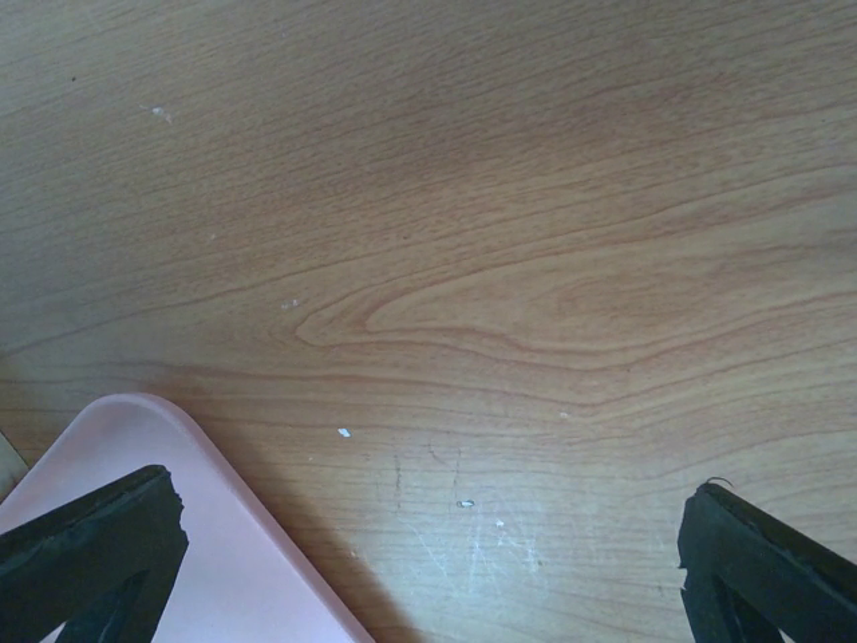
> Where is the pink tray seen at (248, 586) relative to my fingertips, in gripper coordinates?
7.2 cm left, 10.8 cm down and 6.4 cm forward.
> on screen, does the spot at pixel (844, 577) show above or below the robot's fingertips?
Below.
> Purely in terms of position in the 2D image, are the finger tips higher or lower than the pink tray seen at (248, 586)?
Higher.
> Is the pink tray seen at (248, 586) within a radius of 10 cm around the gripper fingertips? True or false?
False.
